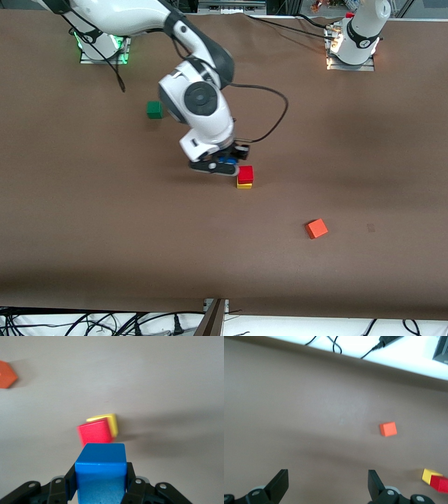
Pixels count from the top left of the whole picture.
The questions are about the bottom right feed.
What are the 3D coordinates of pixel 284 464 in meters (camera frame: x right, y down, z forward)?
(-0.229, 0.191, 0.594)

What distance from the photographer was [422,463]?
605 mm

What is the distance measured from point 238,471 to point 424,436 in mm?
840

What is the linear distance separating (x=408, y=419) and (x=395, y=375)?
0.656 ft

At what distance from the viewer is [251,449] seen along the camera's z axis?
0.588 meters

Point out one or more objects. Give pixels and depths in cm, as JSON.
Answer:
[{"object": "red block", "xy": [440, 483], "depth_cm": 52.0}, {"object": "yellow cube", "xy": [429, 474], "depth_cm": 57.3}]

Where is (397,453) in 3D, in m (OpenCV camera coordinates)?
(0.270, 0.141, 0.601)

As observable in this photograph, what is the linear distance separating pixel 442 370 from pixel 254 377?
2.688 feet

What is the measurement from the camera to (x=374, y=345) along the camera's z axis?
0.578 metres

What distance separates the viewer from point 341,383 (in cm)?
58.4

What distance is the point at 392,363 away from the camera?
0.588 m

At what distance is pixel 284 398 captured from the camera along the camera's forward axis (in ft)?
1.908

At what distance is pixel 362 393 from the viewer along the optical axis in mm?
587

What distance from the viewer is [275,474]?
1.949 ft

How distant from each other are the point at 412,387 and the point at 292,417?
540 millimetres
